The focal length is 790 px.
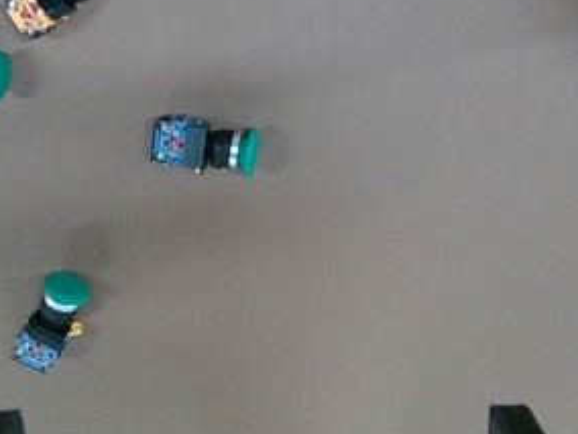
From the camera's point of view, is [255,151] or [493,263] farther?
[493,263]

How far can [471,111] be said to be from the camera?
1.995ft

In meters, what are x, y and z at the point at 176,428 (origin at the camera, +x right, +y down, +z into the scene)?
(-0.097, 0.181, 0.706)

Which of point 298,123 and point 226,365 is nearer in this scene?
point 298,123

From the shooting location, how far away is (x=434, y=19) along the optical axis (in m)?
0.585

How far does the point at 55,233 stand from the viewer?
648 millimetres

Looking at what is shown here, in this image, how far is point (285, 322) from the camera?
67.0 cm

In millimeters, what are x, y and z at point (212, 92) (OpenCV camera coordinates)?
(-59, -97, 607)

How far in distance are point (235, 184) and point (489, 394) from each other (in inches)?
11.20

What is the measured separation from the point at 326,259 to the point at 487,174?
14.7 centimetres

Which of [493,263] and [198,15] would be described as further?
[493,263]

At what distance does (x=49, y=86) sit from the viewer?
608 mm

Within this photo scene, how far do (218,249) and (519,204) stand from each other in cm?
24.6

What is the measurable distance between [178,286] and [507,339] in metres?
0.279

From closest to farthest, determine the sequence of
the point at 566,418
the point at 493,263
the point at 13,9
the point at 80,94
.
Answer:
the point at 13,9 < the point at 80,94 < the point at 493,263 < the point at 566,418

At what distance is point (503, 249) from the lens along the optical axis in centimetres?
64.5

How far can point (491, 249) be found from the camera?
64.6cm

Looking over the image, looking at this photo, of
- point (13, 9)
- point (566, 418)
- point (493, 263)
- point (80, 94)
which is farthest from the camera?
point (566, 418)

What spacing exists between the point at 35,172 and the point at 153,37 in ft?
0.477

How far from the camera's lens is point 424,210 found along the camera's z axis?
0.636 metres

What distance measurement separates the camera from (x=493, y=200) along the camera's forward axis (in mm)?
632

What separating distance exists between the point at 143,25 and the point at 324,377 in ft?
1.079

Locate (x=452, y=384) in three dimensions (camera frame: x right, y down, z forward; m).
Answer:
(0.140, 0.141, 0.687)
